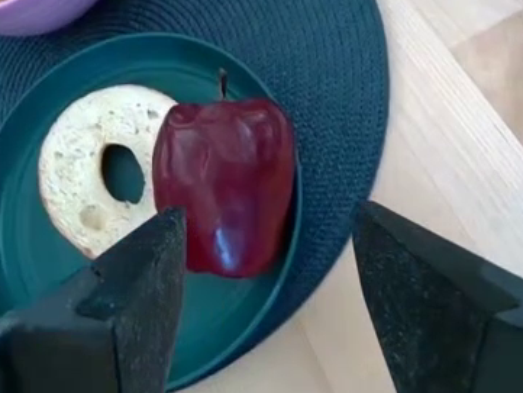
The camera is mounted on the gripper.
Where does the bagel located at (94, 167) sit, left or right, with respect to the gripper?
left
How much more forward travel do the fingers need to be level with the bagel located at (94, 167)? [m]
0.161
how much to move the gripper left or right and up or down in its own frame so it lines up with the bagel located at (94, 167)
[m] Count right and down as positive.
-0.085, 0.051
